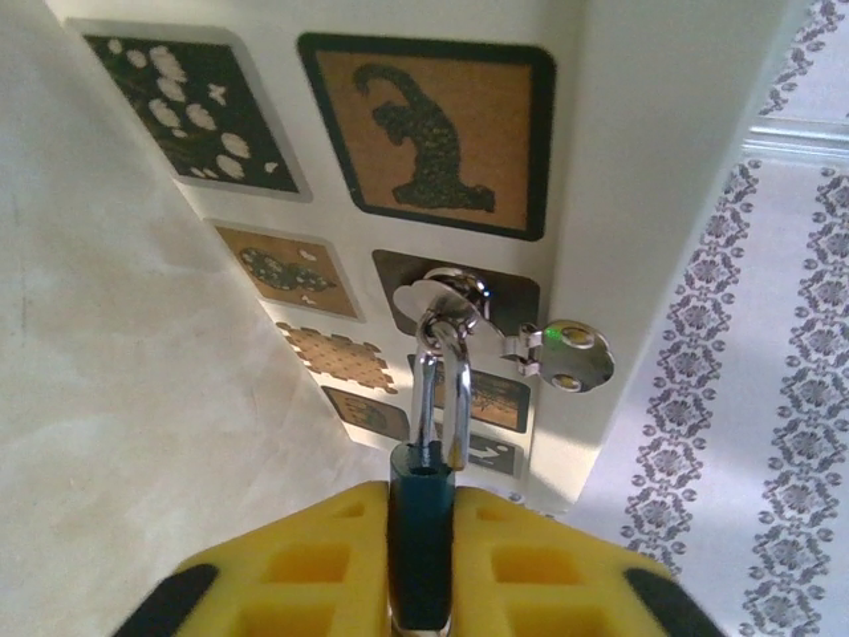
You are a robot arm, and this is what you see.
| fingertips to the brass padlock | no brass padlock in view |
| pixel of the small blue padlock | (422,544) |
